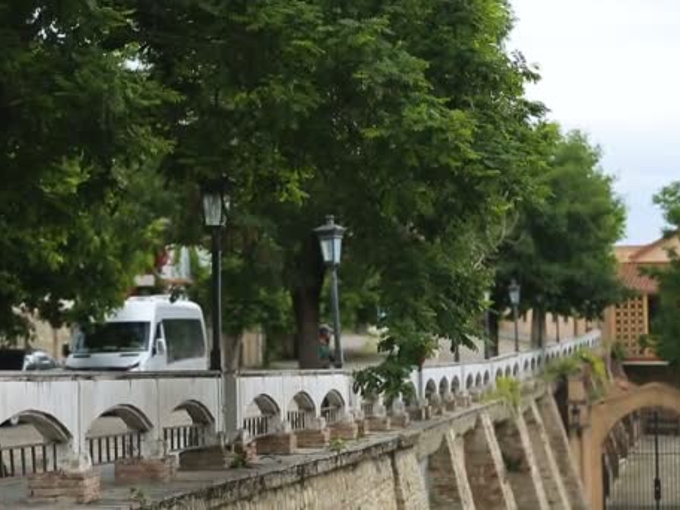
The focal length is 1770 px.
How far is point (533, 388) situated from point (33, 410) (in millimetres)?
36465

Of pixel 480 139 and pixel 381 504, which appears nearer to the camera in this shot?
pixel 480 139

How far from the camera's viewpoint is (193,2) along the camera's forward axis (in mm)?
17272

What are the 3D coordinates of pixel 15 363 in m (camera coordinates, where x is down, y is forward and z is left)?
(2.11, 34.41, 6.33)

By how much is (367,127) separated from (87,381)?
4880mm

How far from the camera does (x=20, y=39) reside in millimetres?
16274

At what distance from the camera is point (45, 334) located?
5683 centimetres

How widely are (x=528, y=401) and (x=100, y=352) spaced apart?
16.5 metres

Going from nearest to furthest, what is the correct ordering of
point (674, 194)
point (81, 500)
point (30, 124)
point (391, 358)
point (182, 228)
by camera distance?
point (81, 500)
point (30, 124)
point (391, 358)
point (182, 228)
point (674, 194)

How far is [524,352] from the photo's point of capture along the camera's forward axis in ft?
168

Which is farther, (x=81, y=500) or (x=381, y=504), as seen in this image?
(x=381, y=504)

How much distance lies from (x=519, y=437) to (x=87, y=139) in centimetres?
2633

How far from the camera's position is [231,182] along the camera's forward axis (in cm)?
2009

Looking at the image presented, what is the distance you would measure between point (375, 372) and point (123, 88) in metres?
5.61

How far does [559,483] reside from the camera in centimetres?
4631

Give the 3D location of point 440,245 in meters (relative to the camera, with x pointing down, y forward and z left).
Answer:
(-0.11, 20.24, -1.15)

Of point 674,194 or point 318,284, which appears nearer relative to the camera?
point 318,284

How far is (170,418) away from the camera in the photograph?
55.4ft

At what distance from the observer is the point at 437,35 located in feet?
61.0

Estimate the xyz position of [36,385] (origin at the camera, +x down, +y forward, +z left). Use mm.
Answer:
(962, 12998, 2237)

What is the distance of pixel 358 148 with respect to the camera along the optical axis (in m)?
18.4

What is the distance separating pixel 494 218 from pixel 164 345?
1489 centimetres

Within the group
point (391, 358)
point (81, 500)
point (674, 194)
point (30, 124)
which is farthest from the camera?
point (674, 194)
